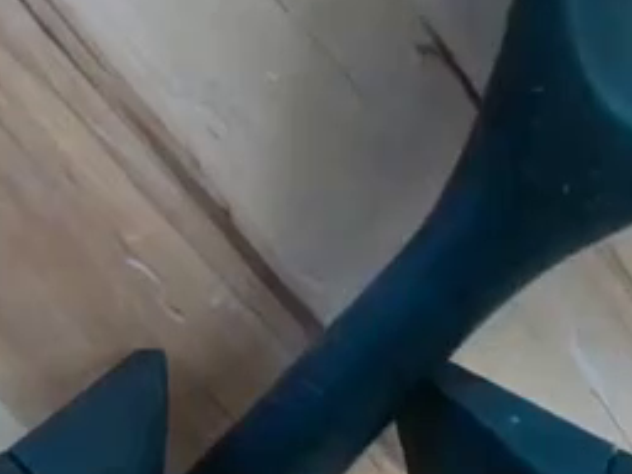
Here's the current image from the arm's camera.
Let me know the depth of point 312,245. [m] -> 0.093 m.
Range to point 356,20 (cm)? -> 8.6 cm.
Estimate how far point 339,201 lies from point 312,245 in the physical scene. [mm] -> 6 mm.
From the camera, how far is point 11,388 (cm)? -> 9.6 cm.
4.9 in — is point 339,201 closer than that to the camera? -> Yes.
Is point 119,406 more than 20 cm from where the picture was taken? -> No.
